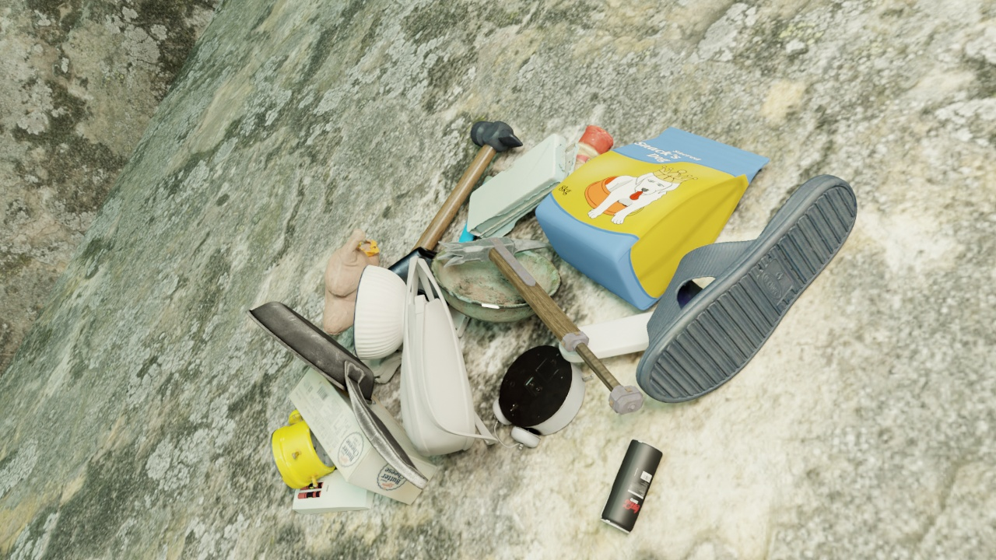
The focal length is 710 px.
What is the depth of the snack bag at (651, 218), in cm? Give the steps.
Edge pixels: (717, 142), (587, 277)
Real size across the view ≈ 20.6 cm
Size in pixels = √((717 - 587)² + (277 - 142)²) = 187 px
Depth = focal length × real size / size in pixels = 710 × 20.6 / 187 = 78.2 cm
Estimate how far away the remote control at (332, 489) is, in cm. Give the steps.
Edge pixels: (293, 499), (373, 493)
Real size across the view ≈ 10.3 cm
Size in pixels = √((373 - 293)² + (499 - 493)²) = 80 px
Depth = focal length × real size / size in pixels = 710 × 10.3 / 80 = 91.4 cm
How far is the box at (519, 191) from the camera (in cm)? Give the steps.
Edge pixels: (463, 234), (566, 138)
Real size across the view ≈ 18.3 cm
Size in pixels = √((566 - 463)² + (234 - 138)²) = 141 px
Depth = focal length × real size / size in pixels = 710 × 18.3 / 141 = 92.1 cm
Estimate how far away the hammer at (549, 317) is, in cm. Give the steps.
Edge pixels: (446, 242), (640, 407)
Real size across the view ≈ 27.0 cm
Size in pixels = √((640 - 446)² + (407 - 242)²) = 255 px
Depth = focal length × real size / size in pixels = 710 × 27.0 / 255 = 75.2 cm
